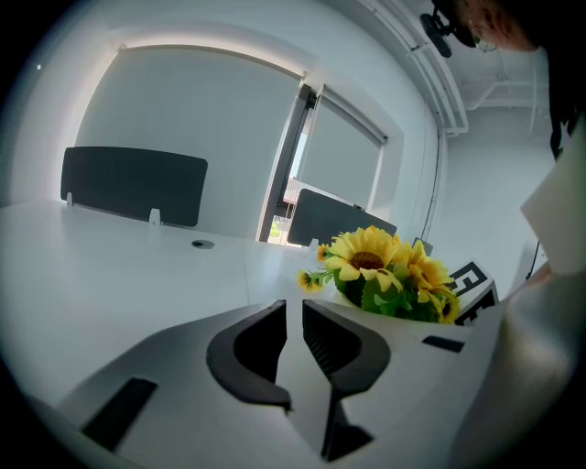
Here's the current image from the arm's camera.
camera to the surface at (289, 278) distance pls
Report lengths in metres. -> 0.324 metres.
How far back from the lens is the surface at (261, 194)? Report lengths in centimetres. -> 65.0 centimetres.
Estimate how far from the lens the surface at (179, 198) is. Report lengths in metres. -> 0.378 metres.
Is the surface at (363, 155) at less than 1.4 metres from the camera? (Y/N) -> Y.
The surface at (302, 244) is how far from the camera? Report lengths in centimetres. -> 58.9 centimetres.
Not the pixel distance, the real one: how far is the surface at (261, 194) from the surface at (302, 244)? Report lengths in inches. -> 12.3 inches.
